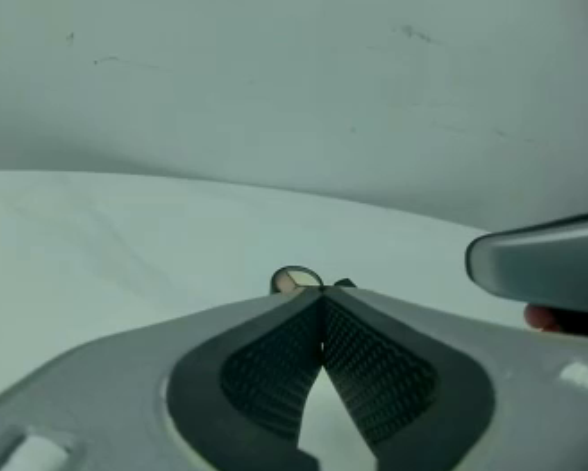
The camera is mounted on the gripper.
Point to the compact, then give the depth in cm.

(292, 280), 26.5 centimetres

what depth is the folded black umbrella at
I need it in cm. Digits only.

not in the image

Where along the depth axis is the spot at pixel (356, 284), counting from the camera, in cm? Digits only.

29.5

